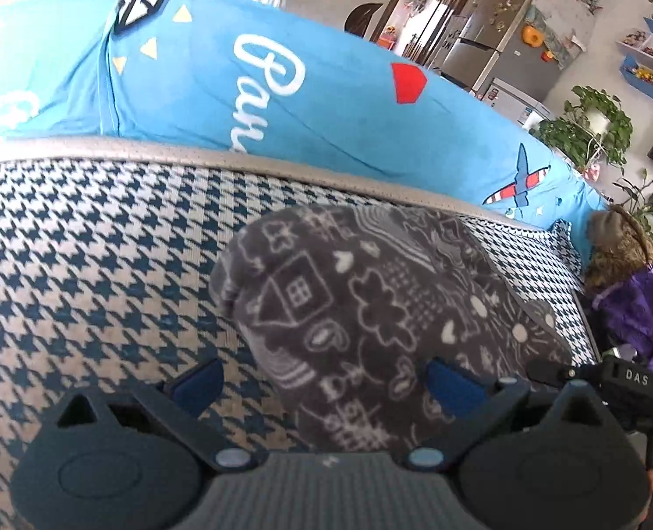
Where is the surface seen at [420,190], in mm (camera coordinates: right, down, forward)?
(133, -107, 446)

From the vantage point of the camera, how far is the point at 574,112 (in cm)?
131.2

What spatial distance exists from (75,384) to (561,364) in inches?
12.87

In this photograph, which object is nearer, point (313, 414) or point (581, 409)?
point (581, 409)

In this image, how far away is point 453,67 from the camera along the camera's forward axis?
6.785 ft

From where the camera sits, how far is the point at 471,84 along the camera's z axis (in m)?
1.850

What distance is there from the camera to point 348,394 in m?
0.131

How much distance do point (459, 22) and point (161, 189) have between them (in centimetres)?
307.3

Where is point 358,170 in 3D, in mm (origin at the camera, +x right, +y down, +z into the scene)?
(40, -120, 402)

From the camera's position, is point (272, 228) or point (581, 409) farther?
point (272, 228)

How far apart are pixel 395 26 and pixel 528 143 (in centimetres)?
408.7

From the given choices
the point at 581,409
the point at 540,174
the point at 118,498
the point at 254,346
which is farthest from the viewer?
the point at 540,174

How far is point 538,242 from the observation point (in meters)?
0.580

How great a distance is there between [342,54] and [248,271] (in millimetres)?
305

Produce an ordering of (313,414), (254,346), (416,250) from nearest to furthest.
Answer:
(313,414) < (254,346) < (416,250)

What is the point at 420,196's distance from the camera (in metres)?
0.437

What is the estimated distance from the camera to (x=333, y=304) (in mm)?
142

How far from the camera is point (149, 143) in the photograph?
0.280 meters

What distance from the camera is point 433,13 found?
3.200 metres

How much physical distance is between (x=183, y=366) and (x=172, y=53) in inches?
11.60

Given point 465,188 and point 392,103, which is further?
point 465,188

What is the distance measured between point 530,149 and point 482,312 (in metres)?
0.474

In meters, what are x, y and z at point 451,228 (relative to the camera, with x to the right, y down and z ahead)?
(0.109, -0.033, 0.270)
